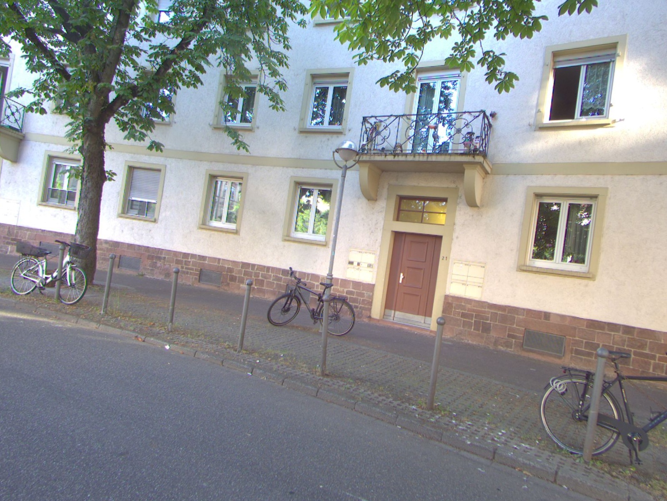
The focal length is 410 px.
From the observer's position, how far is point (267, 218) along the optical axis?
39.8ft

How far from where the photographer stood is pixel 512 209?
8959mm

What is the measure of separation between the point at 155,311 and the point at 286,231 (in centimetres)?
450

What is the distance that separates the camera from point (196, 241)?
42.6 ft

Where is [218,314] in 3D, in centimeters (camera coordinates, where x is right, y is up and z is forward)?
(-242, -130, 879)

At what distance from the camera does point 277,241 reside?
11942 millimetres

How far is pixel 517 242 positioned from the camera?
29.0ft

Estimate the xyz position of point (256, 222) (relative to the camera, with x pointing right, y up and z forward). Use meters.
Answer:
(-2.27, 0.78, 12.28)

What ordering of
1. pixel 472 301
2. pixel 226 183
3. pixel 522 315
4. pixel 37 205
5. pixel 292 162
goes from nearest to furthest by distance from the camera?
pixel 522 315 → pixel 472 301 → pixel 292 162 → pixel 226 183 → pixel 37 205

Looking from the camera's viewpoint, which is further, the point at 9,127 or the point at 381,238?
the point at 9,127

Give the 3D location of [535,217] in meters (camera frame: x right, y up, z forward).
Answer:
(4.44, 0.70, 8.85)

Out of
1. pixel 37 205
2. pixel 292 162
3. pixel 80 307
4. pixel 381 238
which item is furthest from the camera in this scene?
pixel 37 205

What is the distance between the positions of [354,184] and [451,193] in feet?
8.60

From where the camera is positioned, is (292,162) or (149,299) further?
(292,162)

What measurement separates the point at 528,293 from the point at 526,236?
1.17 meters

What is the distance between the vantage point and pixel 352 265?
427 inches

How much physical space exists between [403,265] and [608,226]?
455 cm

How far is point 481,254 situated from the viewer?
924cm

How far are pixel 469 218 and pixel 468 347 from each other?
2.85 metres

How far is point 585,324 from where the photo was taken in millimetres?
7856

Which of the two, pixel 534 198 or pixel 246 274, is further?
pixel 246 274

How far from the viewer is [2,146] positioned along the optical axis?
14051mm

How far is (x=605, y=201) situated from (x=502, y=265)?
7.57 feet
